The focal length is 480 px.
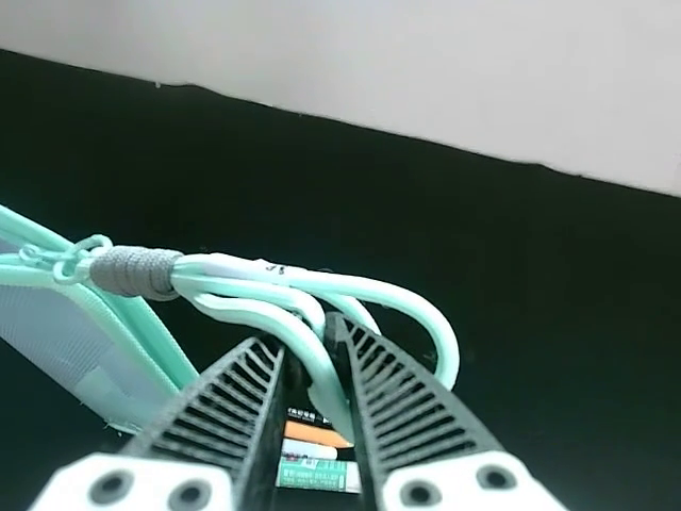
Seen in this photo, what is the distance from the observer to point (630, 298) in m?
0.458

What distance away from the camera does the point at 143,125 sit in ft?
1.837

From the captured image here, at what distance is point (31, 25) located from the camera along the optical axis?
1.901 feet

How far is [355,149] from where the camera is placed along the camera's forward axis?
0.554 m

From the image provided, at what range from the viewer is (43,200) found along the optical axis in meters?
0.491

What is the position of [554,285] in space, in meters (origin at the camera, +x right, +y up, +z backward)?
(0.194, -0.029, -0.462)

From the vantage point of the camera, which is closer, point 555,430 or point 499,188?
point 555,430

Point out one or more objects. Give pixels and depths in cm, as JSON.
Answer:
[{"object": "pale wall", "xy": [426, 76], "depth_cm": 53.9}]

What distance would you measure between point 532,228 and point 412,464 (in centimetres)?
45.8

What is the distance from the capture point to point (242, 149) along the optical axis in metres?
0.545

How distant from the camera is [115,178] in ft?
1.681

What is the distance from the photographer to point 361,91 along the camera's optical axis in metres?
0.566

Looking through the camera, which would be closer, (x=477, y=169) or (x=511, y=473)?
(x=511, y=473)

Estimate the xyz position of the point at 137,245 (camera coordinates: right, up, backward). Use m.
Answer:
(-0.208, 0.010, -0.465)

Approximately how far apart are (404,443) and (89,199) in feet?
1.648

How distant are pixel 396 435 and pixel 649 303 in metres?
0.456

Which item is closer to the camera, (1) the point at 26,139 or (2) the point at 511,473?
(2) the point at 511,473

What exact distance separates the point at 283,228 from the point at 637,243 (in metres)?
0.363
